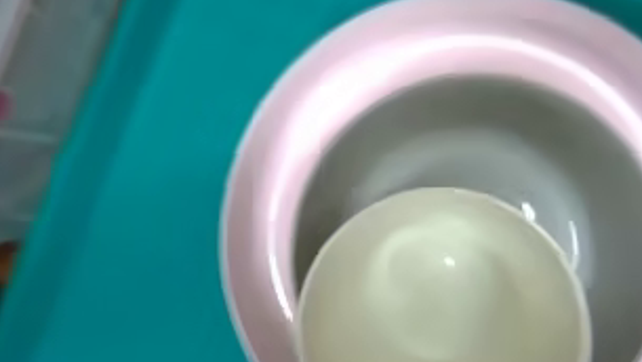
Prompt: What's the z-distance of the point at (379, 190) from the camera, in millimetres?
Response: Approximately 270 mm.

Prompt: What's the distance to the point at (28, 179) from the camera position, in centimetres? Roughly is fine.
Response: I'd estimate 26 cm.

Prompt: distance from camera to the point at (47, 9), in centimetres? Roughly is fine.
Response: That's 23 cm.

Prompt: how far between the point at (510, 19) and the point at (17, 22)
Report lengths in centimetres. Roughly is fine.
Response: Close to 17 cm.

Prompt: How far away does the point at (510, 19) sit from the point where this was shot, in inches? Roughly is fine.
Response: Roughly 10 in from the viewpoint.

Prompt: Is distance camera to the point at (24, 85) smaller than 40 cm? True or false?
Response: true

